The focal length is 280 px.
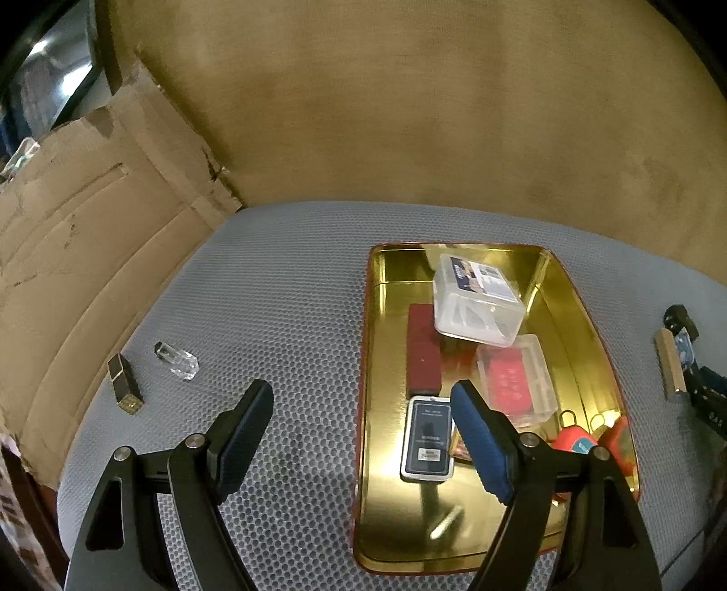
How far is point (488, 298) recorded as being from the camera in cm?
17.8

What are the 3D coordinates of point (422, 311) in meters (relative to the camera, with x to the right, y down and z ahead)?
(0.047, 0.006, 0.218)

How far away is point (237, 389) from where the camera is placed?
209mm

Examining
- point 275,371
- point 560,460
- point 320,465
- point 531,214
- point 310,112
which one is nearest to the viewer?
point 560,460

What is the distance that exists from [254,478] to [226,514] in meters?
0.039

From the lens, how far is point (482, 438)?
8.0 centimetres

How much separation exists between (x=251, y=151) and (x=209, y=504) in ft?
1.399

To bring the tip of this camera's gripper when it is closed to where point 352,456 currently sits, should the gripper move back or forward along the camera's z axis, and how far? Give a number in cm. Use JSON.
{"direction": "forward", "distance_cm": 3.9}

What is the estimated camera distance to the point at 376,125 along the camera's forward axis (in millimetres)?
296

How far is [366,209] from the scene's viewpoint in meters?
0.377

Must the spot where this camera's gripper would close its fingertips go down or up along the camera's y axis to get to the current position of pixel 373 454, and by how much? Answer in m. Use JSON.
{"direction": "down", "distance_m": 0.068}

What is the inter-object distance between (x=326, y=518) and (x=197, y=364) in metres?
0.178

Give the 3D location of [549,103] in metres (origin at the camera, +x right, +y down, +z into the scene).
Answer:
(0.226, -0.244, 0.213)

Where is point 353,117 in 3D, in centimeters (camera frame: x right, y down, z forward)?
(-1.3, -23.3, 29.1)

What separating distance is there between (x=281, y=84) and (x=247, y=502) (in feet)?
1.415

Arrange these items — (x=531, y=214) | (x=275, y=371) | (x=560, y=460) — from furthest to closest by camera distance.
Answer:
(x=531, y=214), (x=275, y=371), (x=560, y=460)

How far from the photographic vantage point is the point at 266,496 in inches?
5.95

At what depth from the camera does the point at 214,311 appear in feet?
0.906

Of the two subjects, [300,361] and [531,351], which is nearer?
[531,351]

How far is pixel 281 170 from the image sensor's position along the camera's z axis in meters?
0.369

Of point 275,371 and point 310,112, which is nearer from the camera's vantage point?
point 275,371

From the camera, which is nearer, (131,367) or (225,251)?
(131,367)

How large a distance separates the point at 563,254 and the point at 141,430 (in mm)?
529

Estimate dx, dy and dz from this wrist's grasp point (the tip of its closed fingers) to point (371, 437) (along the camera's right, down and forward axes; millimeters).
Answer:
(5, 58, 49)

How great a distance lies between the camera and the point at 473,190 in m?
0.344

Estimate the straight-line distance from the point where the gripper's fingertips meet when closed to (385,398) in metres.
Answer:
0.077

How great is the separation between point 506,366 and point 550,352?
0.204 feet
